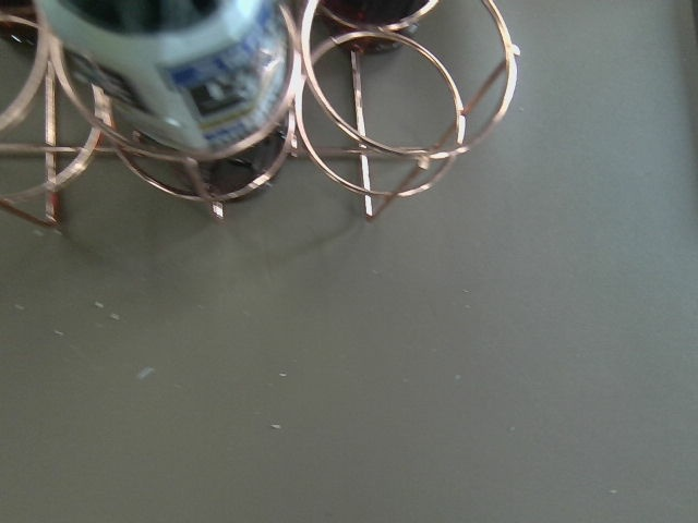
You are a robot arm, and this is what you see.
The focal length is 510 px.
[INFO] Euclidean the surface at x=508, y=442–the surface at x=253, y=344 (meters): 0.164
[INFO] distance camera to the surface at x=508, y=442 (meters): 0.306
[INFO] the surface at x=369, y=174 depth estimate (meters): 0.310
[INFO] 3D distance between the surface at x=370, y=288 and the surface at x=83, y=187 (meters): 0.173
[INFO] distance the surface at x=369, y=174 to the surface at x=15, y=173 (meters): 0.199
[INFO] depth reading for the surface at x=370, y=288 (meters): 0.304
